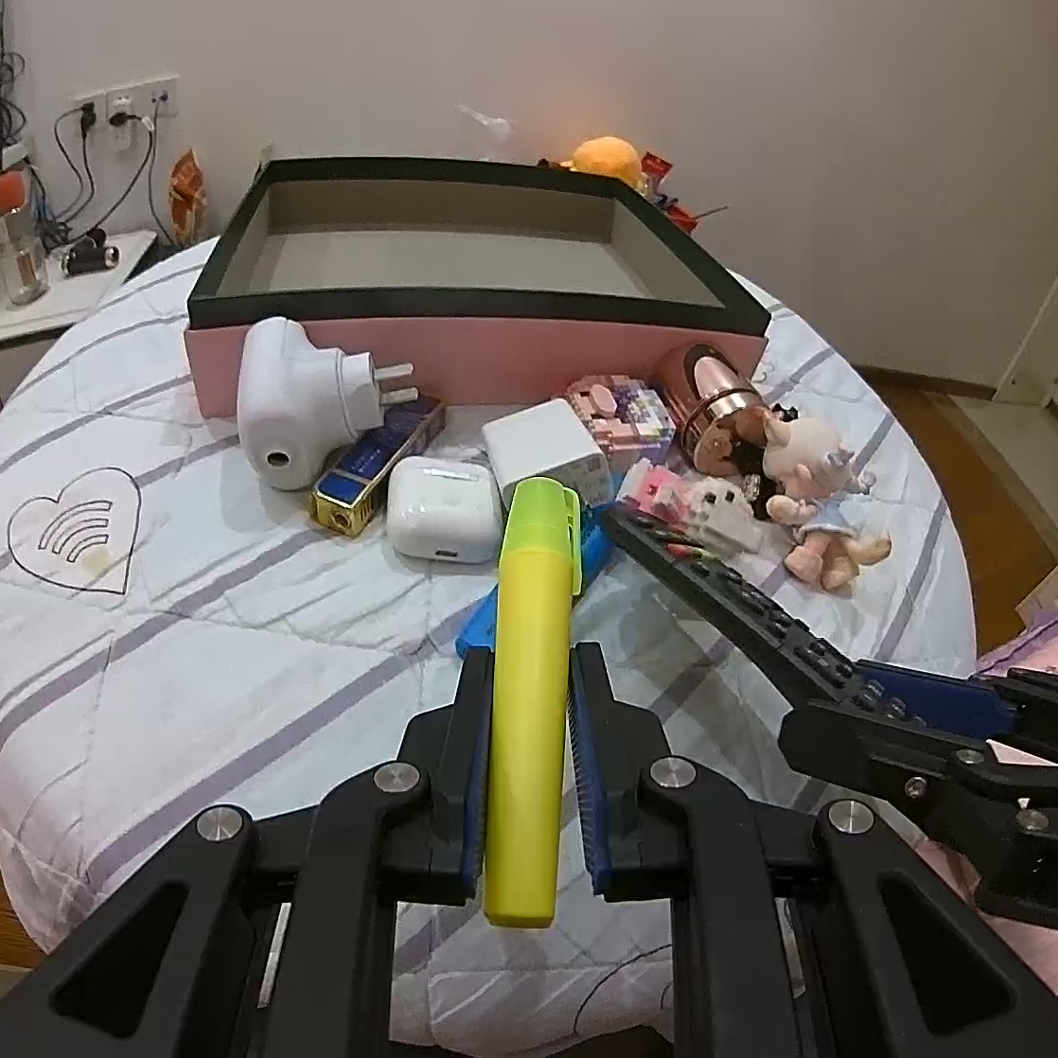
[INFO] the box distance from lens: 236 millimeters
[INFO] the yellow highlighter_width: 14 millimeters
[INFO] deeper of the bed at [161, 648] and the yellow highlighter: the bed
